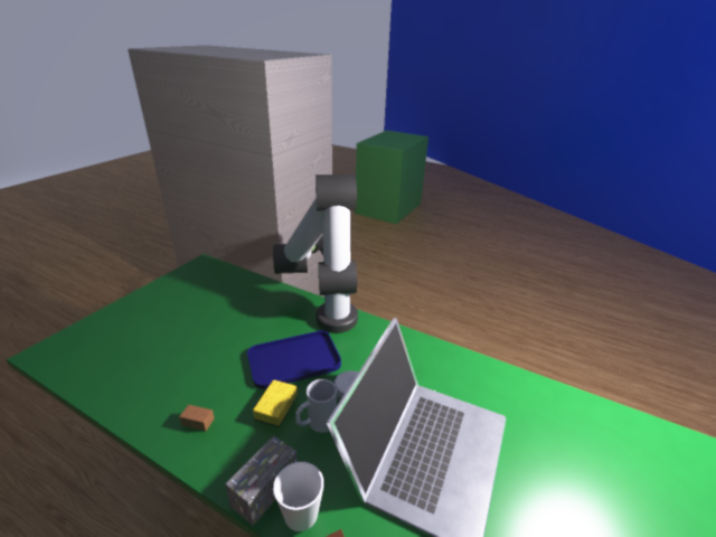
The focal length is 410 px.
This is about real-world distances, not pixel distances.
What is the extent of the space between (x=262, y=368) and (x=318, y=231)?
1.374 feet

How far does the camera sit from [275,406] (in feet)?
3.152

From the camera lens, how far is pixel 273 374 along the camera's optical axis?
3.584 ft

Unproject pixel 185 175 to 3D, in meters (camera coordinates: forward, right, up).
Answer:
(2.033, -0.854, 0.461)

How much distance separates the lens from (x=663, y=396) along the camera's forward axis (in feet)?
6.530

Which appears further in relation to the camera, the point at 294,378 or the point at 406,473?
the point at 294,378

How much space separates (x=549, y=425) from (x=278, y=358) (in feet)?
2.326

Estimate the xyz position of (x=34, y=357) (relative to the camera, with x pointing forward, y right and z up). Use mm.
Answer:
(1125, -885, -243)

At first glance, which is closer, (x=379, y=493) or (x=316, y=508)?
(x=316, y=508)

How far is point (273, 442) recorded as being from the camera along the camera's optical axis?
83.6 cm

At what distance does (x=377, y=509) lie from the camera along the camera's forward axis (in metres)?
0.795

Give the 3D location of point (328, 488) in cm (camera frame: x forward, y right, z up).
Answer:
(83.5, -6.0, -44.6)

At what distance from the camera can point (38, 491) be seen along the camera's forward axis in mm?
1515

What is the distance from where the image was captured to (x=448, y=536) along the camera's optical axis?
75.2 centimetres

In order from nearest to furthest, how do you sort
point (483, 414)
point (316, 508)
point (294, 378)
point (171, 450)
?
1. point (316, 508)
2. point (171, 450)
3. point (483, 414)
4. point (294, 378)

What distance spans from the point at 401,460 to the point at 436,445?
0.091 metres

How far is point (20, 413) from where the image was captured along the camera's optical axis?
180.5 centimetres

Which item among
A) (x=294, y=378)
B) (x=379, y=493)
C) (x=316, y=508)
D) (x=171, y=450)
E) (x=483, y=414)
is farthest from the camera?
(x=294, y=378)

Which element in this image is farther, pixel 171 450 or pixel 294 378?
pixel 294 378

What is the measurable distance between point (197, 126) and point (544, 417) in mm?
1756

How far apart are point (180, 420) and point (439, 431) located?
592 mm

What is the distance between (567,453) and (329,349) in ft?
2.082

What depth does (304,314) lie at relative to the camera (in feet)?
4.326
